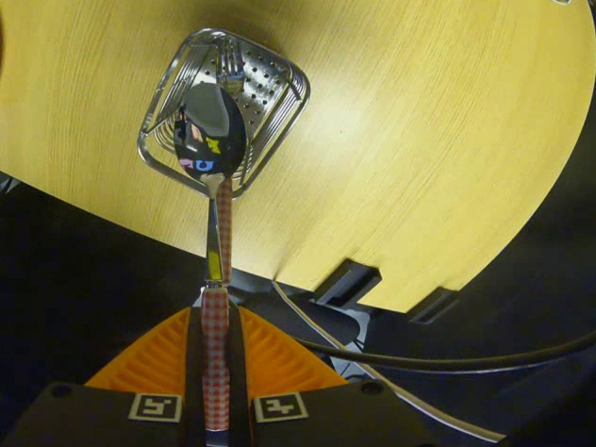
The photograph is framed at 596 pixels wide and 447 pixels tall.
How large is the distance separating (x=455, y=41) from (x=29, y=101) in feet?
1.417

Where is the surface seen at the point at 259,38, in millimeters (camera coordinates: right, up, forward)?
(-21, 165, 200)

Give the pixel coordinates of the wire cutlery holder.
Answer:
(262,88)

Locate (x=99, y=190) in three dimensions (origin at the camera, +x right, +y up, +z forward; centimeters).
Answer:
(-21.8, 3.8, 29.1)

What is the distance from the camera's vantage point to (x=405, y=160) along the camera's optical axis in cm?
27.8

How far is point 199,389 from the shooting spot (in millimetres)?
77

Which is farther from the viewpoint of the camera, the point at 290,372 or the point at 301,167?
the point at 301,167

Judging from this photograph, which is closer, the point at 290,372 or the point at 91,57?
the point at 290,372

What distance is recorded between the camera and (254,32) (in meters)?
0.197

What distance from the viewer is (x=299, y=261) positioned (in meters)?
0.361

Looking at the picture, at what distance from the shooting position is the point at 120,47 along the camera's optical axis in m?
0.191

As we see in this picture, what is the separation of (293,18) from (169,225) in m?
0.273

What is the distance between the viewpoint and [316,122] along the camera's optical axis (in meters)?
0.251

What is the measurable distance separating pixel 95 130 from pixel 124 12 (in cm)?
13.9

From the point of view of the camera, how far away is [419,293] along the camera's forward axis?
0.422 metres

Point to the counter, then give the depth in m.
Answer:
(409, 124), 0.254 m

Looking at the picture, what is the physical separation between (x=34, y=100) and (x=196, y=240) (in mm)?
264

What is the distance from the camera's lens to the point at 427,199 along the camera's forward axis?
0.310 meters

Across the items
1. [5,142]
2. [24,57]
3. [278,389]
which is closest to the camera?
[278,389]
